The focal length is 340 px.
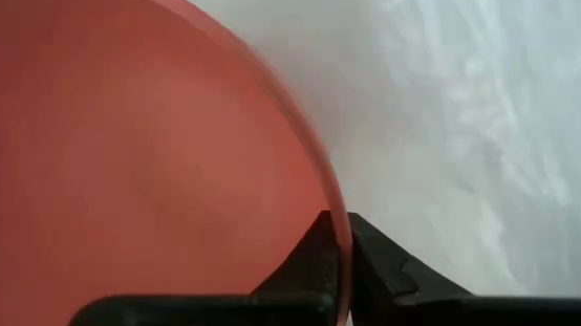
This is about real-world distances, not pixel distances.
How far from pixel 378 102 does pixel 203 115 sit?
0.092 m

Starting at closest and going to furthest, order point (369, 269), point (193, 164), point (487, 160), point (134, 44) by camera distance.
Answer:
1. point (369, 269)
2. point (134, 44)
3. point (193, 164)
4. point (487, 160)

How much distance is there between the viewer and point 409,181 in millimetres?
183

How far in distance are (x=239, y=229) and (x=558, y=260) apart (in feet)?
0.601

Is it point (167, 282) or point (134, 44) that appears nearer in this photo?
point (134, 44)

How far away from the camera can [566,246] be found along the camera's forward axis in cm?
17.8

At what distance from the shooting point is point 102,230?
0.459ft

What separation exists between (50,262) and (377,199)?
6.06 inches

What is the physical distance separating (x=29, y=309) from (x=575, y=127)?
0.252 m

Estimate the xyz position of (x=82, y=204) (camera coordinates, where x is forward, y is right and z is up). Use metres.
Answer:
(0.137, -0.082, -0.017)

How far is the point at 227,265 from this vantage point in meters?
0.135

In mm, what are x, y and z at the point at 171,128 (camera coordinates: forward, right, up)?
(126, -43, 13)

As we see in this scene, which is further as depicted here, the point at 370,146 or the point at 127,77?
the point at 370,146

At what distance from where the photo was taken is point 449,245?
19.2cm

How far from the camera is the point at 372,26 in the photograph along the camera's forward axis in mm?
160

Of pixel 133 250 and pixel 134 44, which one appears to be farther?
pixel 133 250

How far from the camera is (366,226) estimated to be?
0.294 ft

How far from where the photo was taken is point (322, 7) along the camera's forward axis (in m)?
0.162

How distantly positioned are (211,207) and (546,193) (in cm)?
17.2

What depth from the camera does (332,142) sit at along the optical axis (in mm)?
183

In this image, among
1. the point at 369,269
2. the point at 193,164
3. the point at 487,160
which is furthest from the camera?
the point at 487,160

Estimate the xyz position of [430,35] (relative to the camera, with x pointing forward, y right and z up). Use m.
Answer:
(0.157, 0.067, 0.061)

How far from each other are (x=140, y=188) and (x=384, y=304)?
111 millimetres
